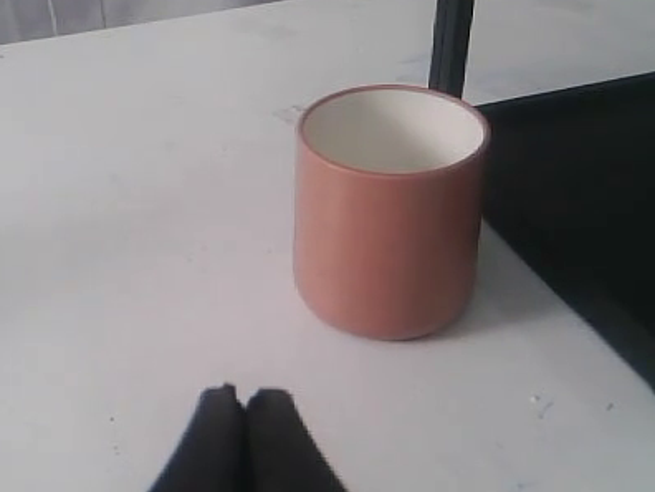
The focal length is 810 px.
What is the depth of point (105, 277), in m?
0.417
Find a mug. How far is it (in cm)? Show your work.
Position in the image: (381, 282)
Edge pixels: (383, 339), (395, 86)
Size in the image = √((395 - 383)² + (339 - 86)²) = 253 px
Actual size ≈ 11.5 cm
Depth = focal length × actual size / size in the image = 810 × 11.5 / 253 = 36.8 cm
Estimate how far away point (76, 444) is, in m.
0.328
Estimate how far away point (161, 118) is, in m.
0.561
